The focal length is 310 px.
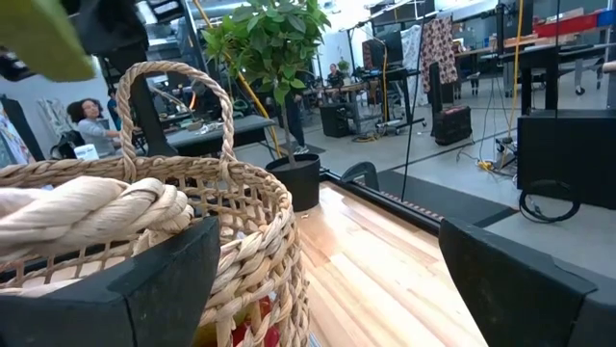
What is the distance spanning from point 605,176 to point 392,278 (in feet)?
8.32

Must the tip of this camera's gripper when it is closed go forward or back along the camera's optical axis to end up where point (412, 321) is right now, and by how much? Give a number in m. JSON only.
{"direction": "forward", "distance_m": 0.204}

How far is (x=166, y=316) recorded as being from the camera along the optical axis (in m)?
0.07

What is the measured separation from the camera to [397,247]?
449 millimetres

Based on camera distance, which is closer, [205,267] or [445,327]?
[205,267]

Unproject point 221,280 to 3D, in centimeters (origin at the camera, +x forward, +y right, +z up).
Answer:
(15.9, -4.3, -5.3)

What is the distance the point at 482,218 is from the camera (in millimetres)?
2312

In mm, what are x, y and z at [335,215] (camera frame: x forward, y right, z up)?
(599, 56, -76)

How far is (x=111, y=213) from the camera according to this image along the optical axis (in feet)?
0.30

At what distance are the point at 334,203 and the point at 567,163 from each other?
2414 millimetres

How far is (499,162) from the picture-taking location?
330.3cm

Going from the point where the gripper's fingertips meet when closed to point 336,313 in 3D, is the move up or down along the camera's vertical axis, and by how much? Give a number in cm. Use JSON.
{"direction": "down", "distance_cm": 13.3}

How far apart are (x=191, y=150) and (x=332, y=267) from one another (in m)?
0.87

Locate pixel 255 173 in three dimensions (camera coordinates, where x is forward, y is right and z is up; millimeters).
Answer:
(304, -49, 3)

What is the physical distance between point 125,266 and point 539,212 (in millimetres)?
2755

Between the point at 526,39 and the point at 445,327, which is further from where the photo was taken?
the point at 526,39

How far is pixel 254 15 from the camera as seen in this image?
555 millimetres

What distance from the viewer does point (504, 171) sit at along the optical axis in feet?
10.23

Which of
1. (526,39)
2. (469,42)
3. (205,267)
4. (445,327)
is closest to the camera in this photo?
(205,267)

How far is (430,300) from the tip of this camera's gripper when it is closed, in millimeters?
283

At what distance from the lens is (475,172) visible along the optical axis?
3.24 metres

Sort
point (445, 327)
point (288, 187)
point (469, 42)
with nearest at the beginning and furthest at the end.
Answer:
1. point (445, 327)
2. point (288, 187)
3. point (469, 42)

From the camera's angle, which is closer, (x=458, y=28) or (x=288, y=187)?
(x=288, y=187)

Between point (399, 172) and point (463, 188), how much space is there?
0.86 metres

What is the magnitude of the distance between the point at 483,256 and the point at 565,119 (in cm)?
278.4

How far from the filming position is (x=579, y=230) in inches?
76.33

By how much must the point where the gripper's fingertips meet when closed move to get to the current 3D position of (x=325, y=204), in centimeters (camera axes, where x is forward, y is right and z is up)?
(55.6, 3.2, -4.3)
